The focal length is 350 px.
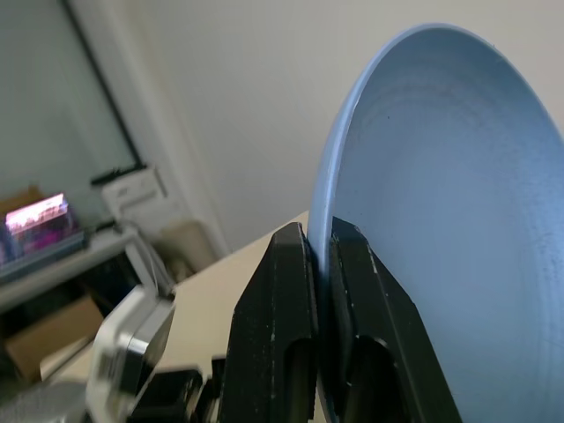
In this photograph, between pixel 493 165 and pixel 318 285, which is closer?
pixel 318 285

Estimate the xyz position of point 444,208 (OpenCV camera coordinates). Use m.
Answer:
(0.073, -0.001, 0.152)

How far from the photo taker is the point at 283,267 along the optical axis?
0.070 m

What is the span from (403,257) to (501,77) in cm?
10.4

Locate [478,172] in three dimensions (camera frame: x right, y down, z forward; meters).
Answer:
(0.098, -0.019, 0.169)

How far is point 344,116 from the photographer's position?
0.089 m

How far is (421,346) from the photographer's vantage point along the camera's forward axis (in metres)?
0.061

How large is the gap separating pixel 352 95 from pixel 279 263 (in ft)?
0.168

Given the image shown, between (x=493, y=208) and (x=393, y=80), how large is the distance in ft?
0.304

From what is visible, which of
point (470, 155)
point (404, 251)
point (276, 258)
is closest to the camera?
point (276, 258)

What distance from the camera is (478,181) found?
0.552 ft

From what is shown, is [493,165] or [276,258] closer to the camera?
[276,258]

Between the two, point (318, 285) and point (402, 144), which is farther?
point (402, 144)

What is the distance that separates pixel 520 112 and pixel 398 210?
99 millimetres

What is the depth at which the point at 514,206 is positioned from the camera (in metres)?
0.179

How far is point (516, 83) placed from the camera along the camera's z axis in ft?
0.541

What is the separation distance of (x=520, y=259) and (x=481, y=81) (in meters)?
0.092

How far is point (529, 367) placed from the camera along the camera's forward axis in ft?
0.517

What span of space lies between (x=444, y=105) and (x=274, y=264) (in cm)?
12.3

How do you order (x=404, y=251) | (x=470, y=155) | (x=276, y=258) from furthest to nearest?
(x=470, y=155) > (x=404, y=251) > (x=276, y=258)

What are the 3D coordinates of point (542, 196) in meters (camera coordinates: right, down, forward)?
(0.139, -0.008, 0.181)

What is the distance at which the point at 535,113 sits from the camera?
173mm

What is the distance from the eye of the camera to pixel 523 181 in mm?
180
